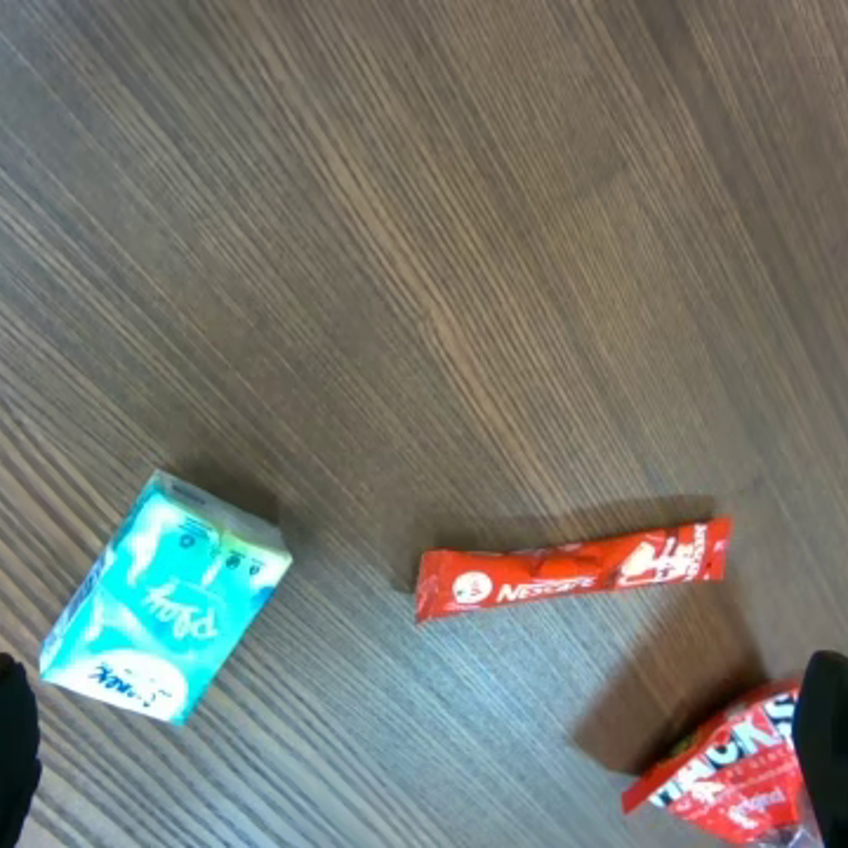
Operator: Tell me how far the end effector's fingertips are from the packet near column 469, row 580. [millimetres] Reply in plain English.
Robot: approx 206mm
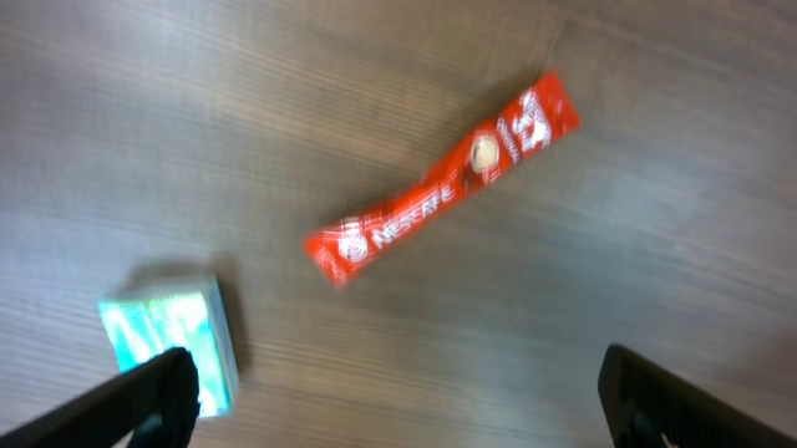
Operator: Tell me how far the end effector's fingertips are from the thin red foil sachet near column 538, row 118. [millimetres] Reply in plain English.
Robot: approx 156mm
